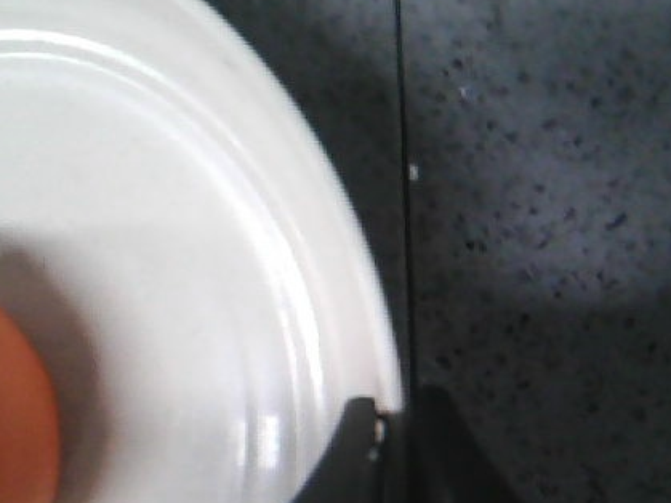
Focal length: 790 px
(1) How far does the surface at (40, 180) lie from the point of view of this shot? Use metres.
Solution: 0.18m
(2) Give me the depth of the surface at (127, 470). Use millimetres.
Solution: 166mm
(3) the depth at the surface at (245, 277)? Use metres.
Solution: 0.16m
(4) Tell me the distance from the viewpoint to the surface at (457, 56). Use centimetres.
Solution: 16cm
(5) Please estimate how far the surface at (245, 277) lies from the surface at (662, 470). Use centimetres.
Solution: 9cm
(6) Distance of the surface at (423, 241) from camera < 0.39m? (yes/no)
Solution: Yes
